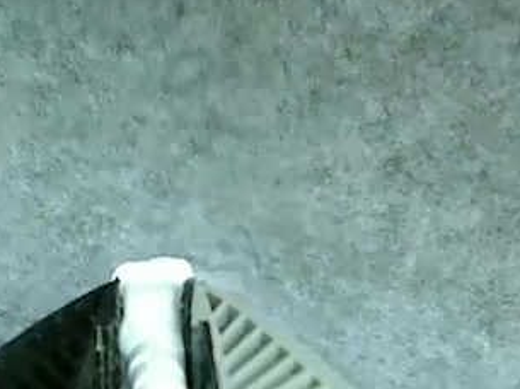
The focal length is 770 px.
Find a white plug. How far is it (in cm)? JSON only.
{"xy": [149, 284], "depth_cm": 13.8}
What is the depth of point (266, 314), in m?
0.19
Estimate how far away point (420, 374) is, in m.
0.20
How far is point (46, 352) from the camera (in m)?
0.11
